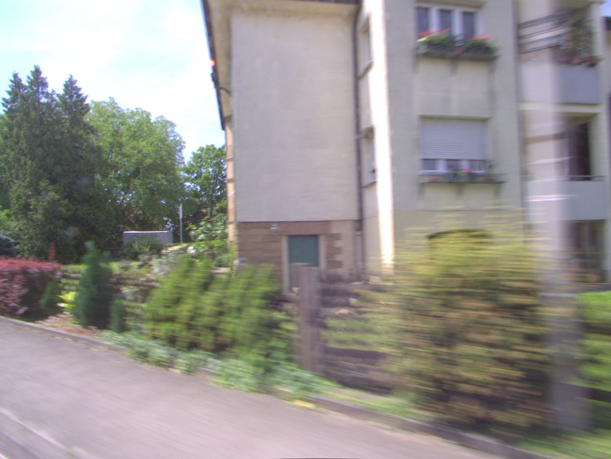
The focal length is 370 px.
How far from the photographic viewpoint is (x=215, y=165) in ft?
147

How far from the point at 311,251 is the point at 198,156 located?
38872 mm

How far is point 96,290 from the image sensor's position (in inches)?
218

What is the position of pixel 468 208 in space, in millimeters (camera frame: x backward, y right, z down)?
(-9344, 4118, -511)

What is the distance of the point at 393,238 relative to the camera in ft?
29.3

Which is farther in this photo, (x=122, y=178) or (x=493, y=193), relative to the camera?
(x=122, y=178)

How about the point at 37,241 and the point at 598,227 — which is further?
the point at 37,241

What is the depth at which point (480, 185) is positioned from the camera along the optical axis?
9399 millimetres

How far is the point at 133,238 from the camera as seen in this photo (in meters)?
23.5

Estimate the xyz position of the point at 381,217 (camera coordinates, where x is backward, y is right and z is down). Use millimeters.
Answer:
(-9552, 1944, -308)

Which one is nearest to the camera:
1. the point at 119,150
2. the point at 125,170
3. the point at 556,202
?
the point at 556,202

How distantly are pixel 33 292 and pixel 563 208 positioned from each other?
775cm

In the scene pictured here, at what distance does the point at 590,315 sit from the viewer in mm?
6327

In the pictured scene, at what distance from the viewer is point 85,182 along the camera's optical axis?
24.0m

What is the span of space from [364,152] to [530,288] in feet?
28.9

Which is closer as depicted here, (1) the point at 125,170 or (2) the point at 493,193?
(2) the point at 493,193

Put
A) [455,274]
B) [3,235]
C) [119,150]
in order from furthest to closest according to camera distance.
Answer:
[119,150]
[3,235]
[455,274]

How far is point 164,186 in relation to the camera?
3181 centimetres

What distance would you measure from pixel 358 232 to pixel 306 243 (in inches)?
59.6

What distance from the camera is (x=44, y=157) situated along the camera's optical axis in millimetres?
21290

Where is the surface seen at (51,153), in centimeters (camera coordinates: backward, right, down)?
(-2154, -1422, -408)

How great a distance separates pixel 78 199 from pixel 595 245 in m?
25.2

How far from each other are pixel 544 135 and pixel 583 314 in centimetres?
555
